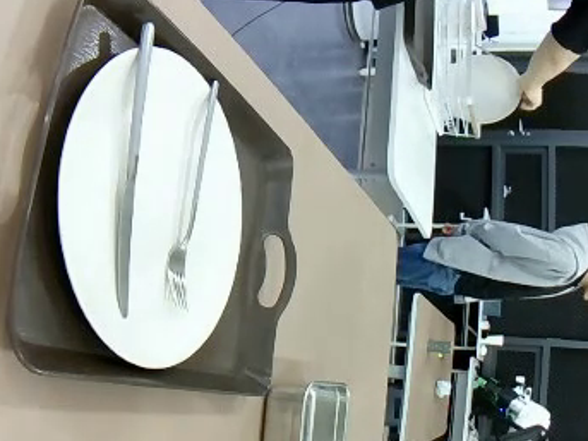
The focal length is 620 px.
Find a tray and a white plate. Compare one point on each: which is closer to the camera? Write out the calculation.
Tray: pixel (52, 338), depth ≈ 39.9 cm
White plate: pixel (160, 337), depth ≈ 49.4 cm
Depths: 39.9 < 49.4
Closer: tray
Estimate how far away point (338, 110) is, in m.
3.10
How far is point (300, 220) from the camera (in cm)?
82.1
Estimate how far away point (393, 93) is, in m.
1.47
